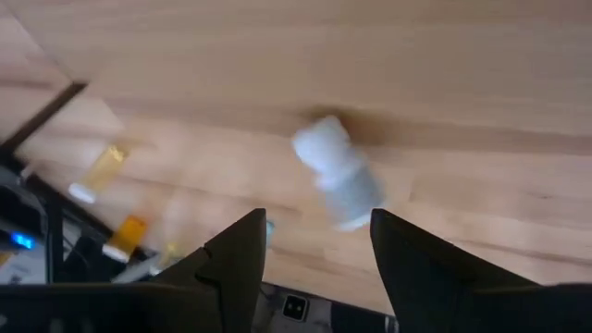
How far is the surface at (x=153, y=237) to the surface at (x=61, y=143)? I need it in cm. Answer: I get 29.0 cm.
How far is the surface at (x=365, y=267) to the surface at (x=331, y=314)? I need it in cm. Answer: I get 22.9 cm.
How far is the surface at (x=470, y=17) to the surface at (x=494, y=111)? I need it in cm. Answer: I get 5.7 cm.
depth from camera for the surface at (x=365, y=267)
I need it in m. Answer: 0.396 m or so.
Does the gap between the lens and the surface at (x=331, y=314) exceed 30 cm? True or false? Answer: True.
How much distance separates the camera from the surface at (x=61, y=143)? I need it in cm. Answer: Roughly 37.6 cm from the viewpoint.
